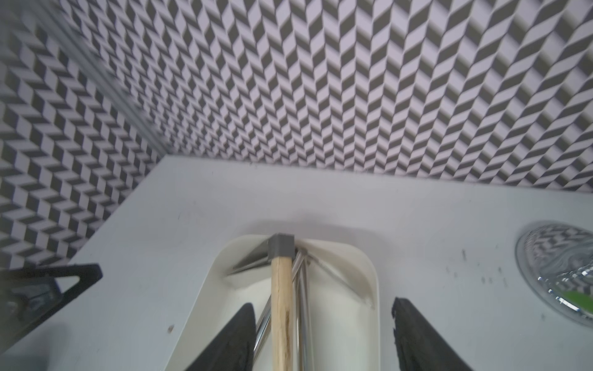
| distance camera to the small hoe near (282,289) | 0.27 m |
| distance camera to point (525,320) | 0.30 m |
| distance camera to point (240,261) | 0.38 m |
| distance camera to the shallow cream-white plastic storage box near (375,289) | 0.29 m |
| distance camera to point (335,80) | 0.37 m |
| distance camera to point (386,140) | 0.43 m |
